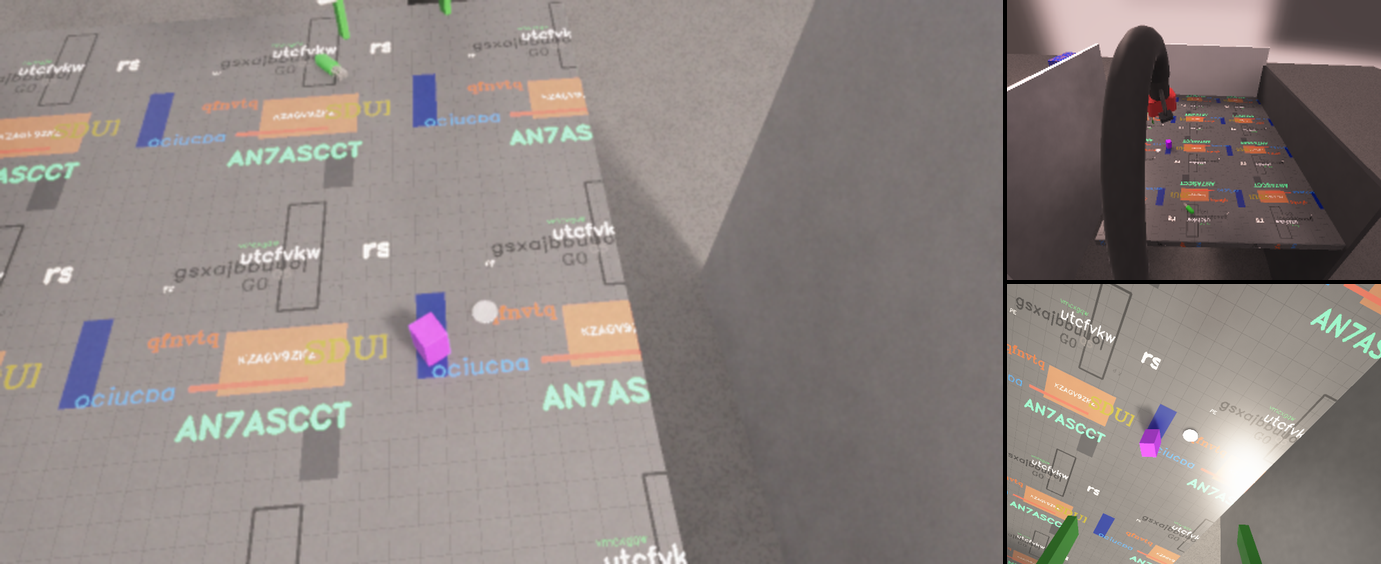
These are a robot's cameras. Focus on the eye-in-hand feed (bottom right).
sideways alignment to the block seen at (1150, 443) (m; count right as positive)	-0.033
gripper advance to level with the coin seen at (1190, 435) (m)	0.234
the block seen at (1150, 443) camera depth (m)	0.322
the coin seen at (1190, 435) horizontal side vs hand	right
